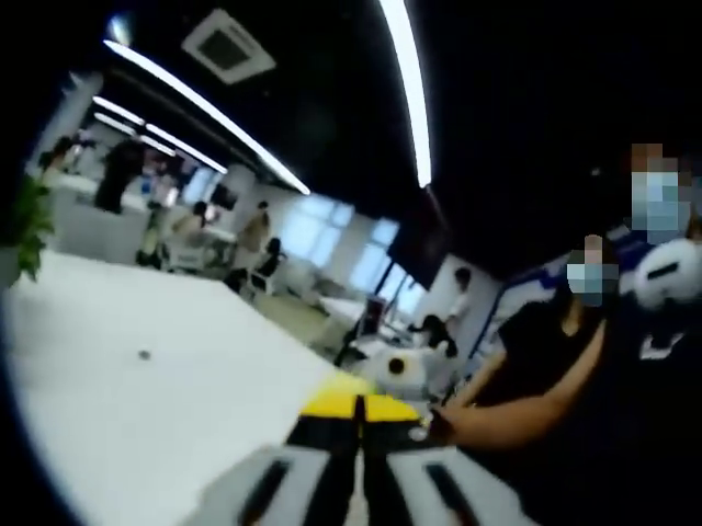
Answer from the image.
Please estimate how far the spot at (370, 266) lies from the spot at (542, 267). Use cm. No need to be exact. Approximately 313 cm.
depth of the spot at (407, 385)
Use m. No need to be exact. Roughly 0.27 m.
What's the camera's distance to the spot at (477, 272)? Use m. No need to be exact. Estimated at 4.03 m.
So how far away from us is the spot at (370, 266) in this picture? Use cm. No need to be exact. About 454 cm from the camera.
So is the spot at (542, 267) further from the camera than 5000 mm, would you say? No.
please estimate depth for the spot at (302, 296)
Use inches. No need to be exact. That's 183 in.
